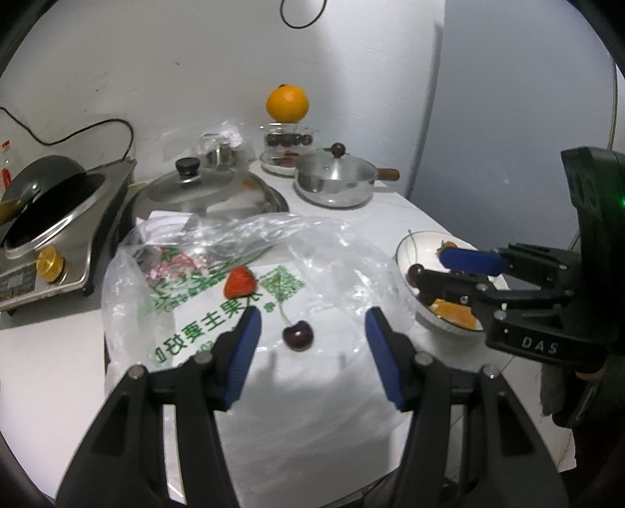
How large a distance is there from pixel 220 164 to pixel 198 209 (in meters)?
0.24

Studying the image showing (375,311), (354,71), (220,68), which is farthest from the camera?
(354,71)

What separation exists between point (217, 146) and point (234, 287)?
351 millimetres

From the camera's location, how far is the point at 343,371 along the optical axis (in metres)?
0.20

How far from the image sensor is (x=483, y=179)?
0.44 meters

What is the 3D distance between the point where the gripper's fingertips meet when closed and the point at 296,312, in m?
0.13

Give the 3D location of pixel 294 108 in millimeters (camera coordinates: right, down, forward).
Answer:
(-35, -305, 440)

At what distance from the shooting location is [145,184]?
1.619 feet

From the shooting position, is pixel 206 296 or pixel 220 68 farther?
pixel 220 68

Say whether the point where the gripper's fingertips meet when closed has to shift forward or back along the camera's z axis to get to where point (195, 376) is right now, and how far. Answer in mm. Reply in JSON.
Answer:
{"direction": "back", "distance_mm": 65}

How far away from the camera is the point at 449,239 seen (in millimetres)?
340

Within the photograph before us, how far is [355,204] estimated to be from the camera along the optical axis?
0.43 m

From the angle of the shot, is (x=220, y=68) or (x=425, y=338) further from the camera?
(x=220, y=68)

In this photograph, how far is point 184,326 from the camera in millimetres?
222

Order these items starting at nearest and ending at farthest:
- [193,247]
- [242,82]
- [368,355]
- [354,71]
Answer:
[368,355]
[193,247]
[242,82]
[354,71]

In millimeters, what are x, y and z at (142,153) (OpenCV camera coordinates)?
(-441, -259, 475)

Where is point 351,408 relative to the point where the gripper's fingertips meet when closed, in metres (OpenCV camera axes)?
(0.036, 0.101, 0.044)

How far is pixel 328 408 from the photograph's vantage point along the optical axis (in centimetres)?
17.5

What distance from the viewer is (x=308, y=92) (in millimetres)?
565

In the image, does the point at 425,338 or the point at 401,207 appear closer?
the point at 425,338

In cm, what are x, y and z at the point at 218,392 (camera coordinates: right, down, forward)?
(-3.1, 4.6, 6.5)

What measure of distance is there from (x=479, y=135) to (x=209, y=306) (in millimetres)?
636

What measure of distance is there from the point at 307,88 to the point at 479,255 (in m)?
0.63

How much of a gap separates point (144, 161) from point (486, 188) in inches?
34.11

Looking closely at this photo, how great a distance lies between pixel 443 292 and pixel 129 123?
701mm

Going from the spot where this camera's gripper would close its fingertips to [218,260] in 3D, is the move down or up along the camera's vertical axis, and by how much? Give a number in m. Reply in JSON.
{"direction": "up", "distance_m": 0.026}

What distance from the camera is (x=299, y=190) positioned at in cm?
45.1
